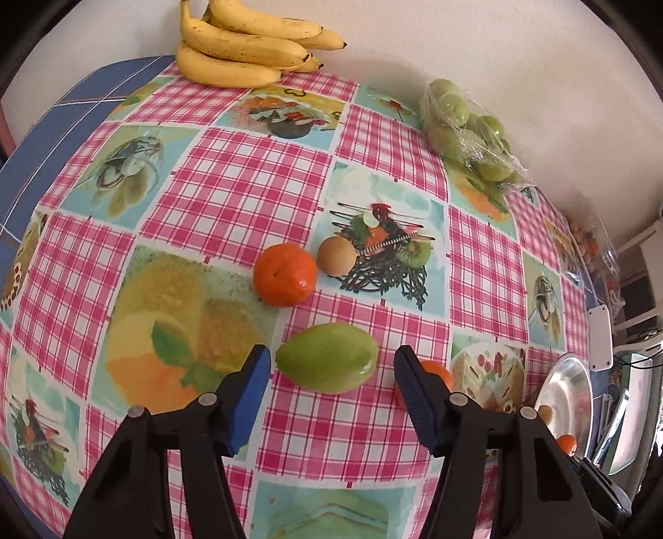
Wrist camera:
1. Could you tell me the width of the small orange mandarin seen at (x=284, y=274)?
0.036 m.
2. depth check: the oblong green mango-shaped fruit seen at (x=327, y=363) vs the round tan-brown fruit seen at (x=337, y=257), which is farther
The round tan-brown fruit.
